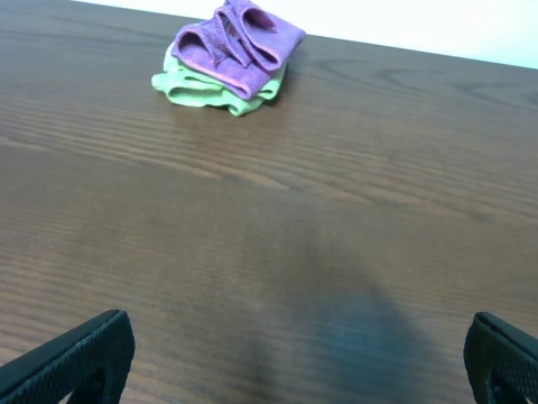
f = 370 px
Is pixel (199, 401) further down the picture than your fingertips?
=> Yes
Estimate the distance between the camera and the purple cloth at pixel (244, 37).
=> 0.356 meters
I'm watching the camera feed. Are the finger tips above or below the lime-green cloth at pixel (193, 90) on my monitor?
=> Below
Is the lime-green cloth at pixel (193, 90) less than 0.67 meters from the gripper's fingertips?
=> Yes
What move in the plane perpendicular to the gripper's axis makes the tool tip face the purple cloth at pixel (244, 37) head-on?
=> 0.050 meters to the left; 0.061 meters up
